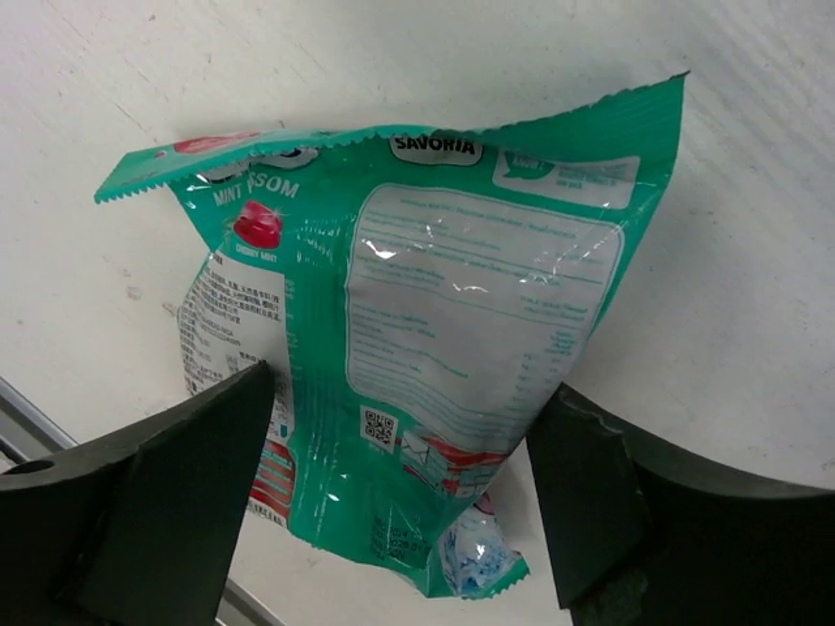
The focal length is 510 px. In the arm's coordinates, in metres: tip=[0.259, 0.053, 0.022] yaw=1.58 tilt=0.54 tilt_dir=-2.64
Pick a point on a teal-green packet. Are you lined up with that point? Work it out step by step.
Teal-green packet: pixel (470, 313)
Going straight down, the gripper lands at: (396, 377)
Gap right in the image ≈ 0.024 m
Gap up in the image ≈ 0.033 m
Image right, in the arm's axes = (cos(yaw), sin(yaw)) = (cos(1.58), sin(1.58)) = (-0.009, 1.000)
Image up, in the arm's axes = (-sin(yaw), cos(yaw)) = (-1.000, -0.009)
Move = gap right · image right + gap up · image up = 0.024 · (-0.009, 1.000) + 0.033 · (-1.000, -0.009) = (-0.033, 0.024) m
New position = tip + move = (0.259, 0.053) + (-0.033, 0.024) = (0.226, 0.077) m
Distance to move = √((-0.033)² + 0.024²) = 0.041 m
Lined up (within 0.02 m)? 0.041 ≥ 0.02, so no
